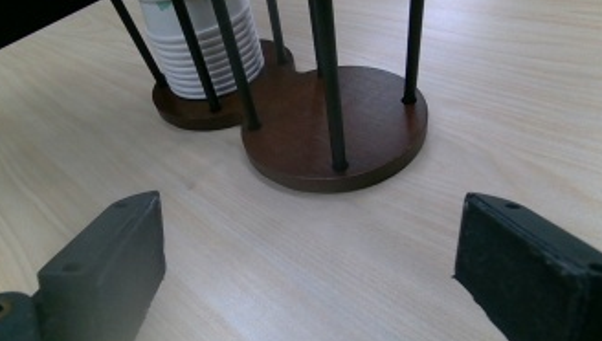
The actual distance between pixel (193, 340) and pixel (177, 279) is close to 33 millimeters.
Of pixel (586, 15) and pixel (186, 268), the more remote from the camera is pixel (586, 15).
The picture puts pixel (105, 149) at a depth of 268 millimeters.
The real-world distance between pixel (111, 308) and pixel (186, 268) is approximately 122 millimeters.
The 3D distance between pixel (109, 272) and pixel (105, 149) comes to 229 millimeters.
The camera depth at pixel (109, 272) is 66 millimeters.
